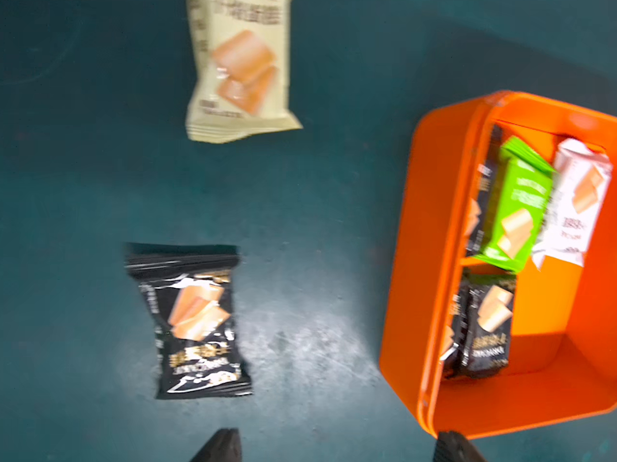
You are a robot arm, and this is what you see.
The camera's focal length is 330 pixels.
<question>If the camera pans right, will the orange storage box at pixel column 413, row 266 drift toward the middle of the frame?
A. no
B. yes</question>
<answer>B</answer>
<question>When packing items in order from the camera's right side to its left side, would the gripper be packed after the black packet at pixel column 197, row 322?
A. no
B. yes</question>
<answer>A</answer>
